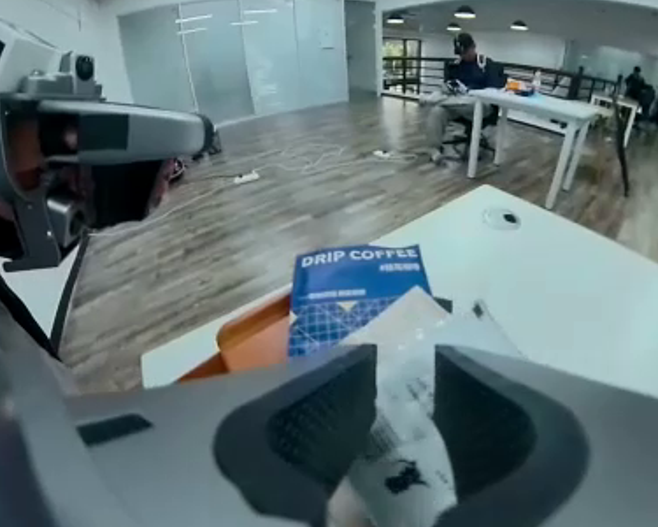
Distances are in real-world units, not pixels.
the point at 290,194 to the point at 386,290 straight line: 6.8 feet
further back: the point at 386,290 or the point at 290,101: The point at 290,101
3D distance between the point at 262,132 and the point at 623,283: 13.9 feet
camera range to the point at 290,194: 7.0 feet
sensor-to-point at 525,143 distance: 8.0 feet
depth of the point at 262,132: 12.2 feet
